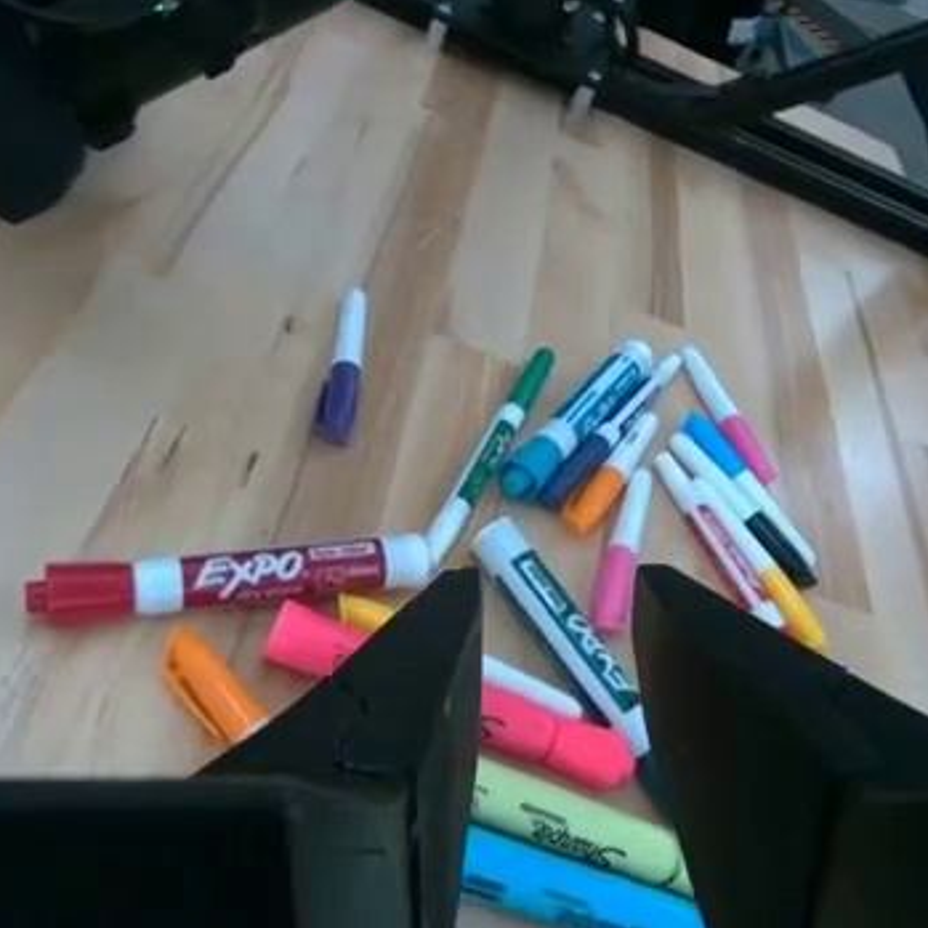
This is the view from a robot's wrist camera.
The correct sideways move for the gripper to line up with the blue marker at 620,373 is to the right.
In the frame, the purple marker at 336,402 relative to the red marker at 89,594 is on the right.
the depth move for the red marker at 89,594 to reach the blue marker at 620,373, relative to the camera, is farther
Compared with the purple marker at 336,402, the green marker at 509,421 sits to the right in the photo.
The answer for where the red marker at 89,594 is vertically in the image relative to the green marker at 509,421 is down.
depth from camera, the green marker at 509,421 vs the red marker at 89,594: farther
